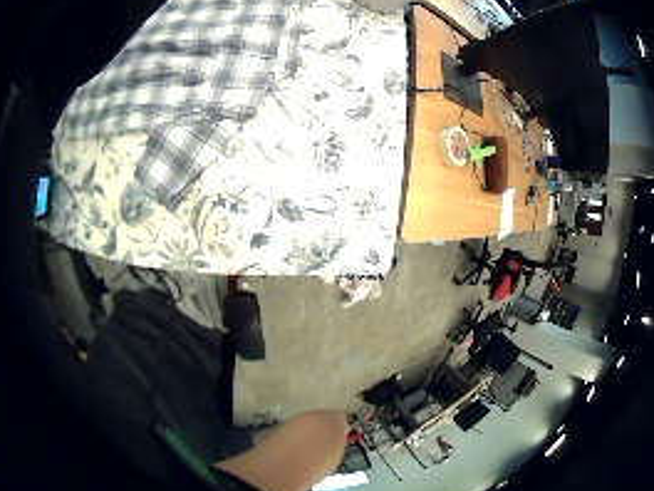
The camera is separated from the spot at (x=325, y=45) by 26.4 centimeters.
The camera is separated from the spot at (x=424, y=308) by 200.2 centimeters.
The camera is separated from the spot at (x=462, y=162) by 49.5 centimeters.
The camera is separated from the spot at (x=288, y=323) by 152.6 centimeters.
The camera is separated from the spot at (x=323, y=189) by 37.8 centimeters.
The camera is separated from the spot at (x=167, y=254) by 33.2 centimeters.
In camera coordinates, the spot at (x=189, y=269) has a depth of 35.6 centimeters.
